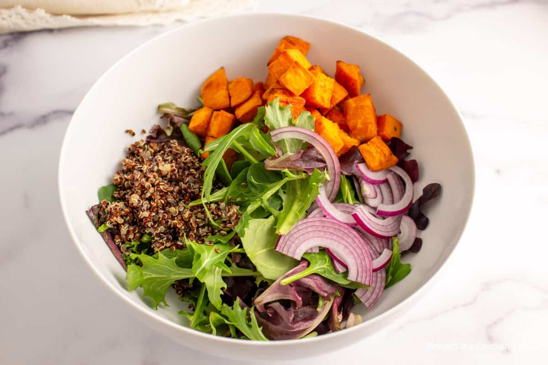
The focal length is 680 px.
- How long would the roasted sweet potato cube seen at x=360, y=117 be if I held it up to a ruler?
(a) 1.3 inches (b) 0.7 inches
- a
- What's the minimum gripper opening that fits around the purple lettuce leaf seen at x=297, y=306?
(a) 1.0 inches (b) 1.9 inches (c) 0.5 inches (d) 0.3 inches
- b
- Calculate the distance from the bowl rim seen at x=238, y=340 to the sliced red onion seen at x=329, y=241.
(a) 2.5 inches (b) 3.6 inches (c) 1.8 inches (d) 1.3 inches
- b
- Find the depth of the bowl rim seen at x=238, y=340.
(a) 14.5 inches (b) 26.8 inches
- a
